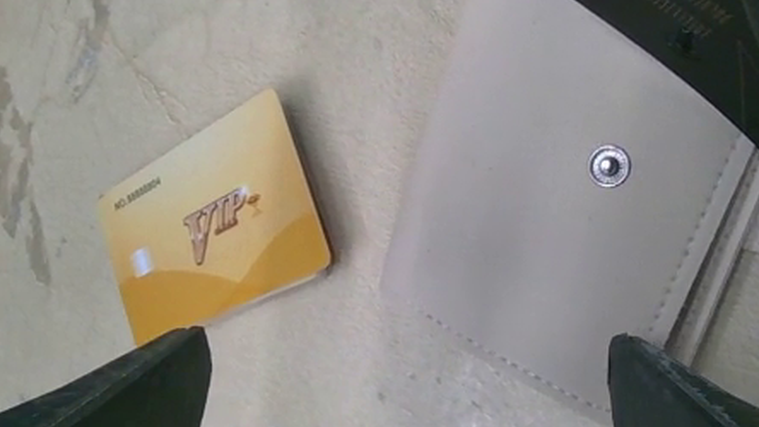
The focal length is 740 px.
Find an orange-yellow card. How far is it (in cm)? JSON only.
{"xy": [209, 217], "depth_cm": 22.4}
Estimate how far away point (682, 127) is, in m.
0.153
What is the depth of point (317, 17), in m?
0.212
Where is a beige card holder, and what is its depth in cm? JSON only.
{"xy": [576, 175], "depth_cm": 16.1}
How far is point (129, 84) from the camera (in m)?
0.255
